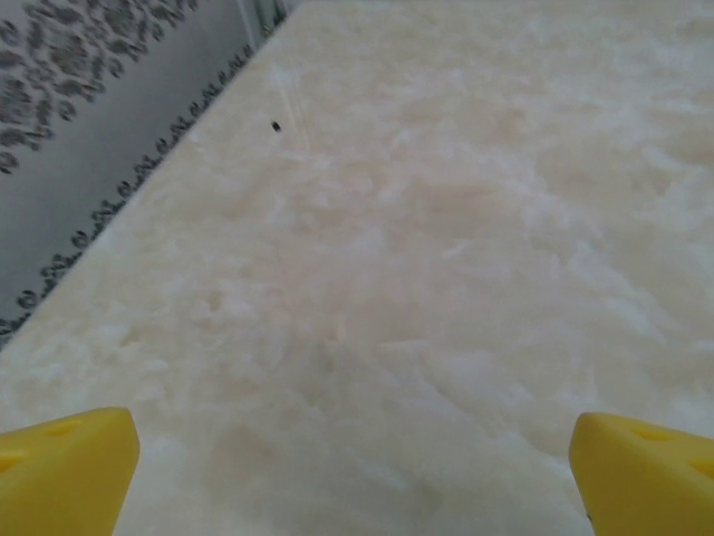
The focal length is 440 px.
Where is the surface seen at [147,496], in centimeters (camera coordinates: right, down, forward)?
(-8.8, 9.8, 18.9)

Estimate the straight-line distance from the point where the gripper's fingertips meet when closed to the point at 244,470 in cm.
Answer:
11.8

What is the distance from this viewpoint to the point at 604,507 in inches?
3.26

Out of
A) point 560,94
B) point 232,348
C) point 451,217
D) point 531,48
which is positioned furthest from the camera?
point 531,48

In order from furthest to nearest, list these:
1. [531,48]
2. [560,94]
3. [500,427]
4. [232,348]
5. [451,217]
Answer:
[531,48]
[560,94]
[451,217]
[232,348]
[500,427]

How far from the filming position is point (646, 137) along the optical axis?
0.27 metres

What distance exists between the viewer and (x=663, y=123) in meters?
0.27

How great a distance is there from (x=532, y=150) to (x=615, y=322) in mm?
126

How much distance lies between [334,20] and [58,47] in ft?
0.81

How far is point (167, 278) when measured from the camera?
0.865 feet

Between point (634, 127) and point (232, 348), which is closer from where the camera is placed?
point (232, 348)

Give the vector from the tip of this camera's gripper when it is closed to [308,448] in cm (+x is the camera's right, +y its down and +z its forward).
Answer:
(-1.9, 4.2, 9.7)

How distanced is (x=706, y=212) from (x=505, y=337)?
132mm

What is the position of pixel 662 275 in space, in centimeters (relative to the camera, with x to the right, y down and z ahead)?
(15.2, 0.2, 21.2)

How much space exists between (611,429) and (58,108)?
38.1 centimetres

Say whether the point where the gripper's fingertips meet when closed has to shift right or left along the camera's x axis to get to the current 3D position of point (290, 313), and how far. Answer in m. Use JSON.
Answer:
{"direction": "left", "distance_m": 0.032}

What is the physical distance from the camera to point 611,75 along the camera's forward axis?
310mm

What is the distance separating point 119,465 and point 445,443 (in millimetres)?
132

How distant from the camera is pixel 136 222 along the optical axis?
300mm

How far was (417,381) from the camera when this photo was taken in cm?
20.0

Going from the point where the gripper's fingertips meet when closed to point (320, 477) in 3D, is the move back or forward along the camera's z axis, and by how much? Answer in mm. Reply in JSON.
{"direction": "forward", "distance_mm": 89}

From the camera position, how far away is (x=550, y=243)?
0.23 meters

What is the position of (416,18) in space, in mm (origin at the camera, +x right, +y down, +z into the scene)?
(63, -238, 409)

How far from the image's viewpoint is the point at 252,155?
0.32 meters

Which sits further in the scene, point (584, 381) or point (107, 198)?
point (107, 198)

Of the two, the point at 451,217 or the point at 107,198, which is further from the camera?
the point at 107,198

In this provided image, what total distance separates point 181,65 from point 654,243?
0.42 meters
